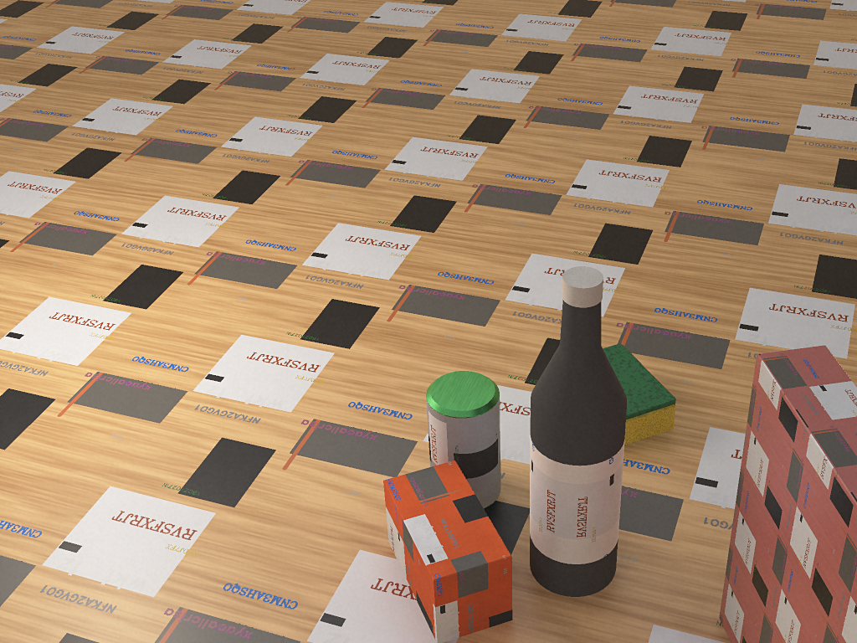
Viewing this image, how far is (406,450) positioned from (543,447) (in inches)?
10.64

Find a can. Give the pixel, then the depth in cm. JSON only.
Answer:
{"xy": [467, 429], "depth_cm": 102.6}

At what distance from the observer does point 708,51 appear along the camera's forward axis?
1967 mm

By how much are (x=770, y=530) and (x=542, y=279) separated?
2.038 feet

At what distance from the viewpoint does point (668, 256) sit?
1.440 meters

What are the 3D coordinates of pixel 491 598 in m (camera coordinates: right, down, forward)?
(0.052, 0.227, 0.955)

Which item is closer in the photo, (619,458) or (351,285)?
(619,458)

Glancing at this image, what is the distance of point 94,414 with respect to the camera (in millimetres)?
1234

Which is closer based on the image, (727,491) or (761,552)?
(761,552)

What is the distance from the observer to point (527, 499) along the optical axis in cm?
109.9

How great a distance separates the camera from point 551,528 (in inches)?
37.85

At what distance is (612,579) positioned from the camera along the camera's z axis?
3.318 ft

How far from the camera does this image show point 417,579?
38.53 inches

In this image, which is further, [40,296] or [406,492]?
[40,296]

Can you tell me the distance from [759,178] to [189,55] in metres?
1.028

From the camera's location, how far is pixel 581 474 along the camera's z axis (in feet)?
3.010

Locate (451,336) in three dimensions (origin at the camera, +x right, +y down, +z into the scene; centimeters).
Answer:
(2.6, 1.7, 132.2)

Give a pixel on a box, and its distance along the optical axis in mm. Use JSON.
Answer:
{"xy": [449, 551], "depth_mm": 943}

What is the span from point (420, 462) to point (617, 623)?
26.7 centimetres
